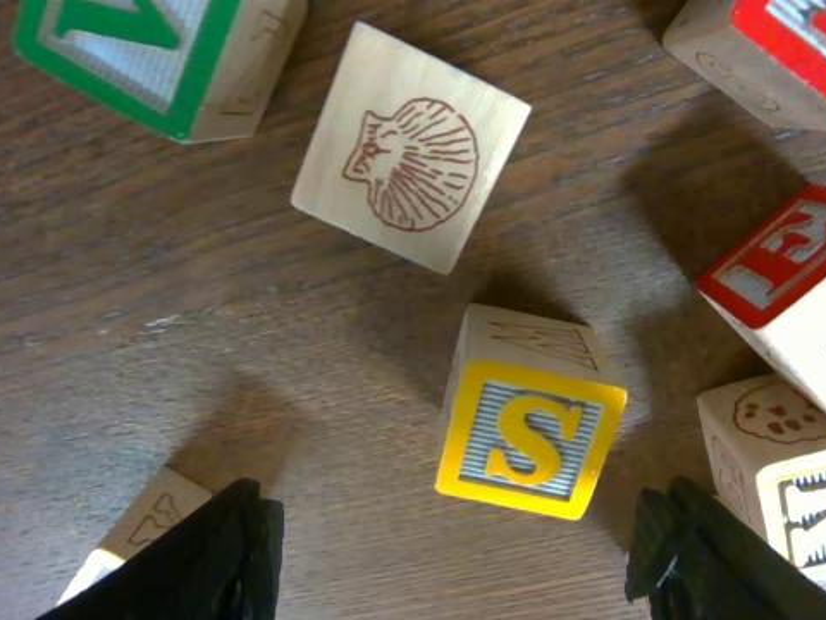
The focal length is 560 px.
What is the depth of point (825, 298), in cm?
9.2
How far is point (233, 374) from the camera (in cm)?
14.0
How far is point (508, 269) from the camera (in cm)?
12.6
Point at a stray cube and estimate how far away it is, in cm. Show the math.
Pixel: (419, 126)
Opposite edges: (363, 237), (444, 64)
Size in the image = √((444 - 363)² + (237 - 64)²) = 191 px
True size ≈ 3.0 cm
Depth = focal length · true size / size in the image = 560 · 3.0 / 191 = 8.8 cm
